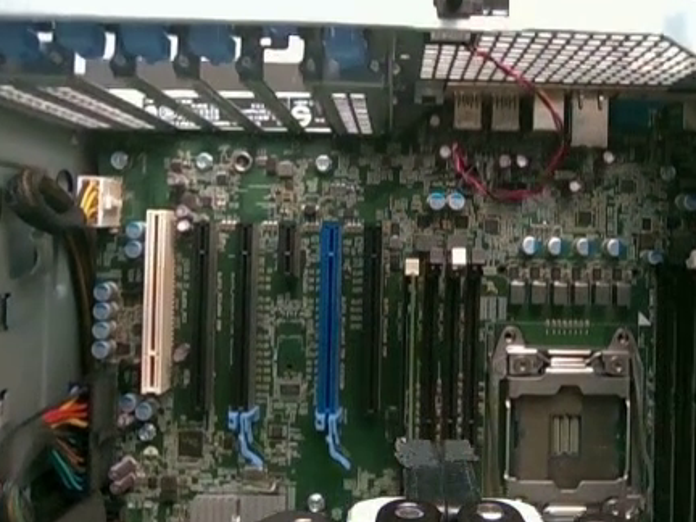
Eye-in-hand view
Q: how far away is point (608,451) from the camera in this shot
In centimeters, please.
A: 31
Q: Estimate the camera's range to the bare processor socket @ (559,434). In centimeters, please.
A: 31
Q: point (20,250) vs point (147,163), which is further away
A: point (147,163)
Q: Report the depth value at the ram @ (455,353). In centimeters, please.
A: 31
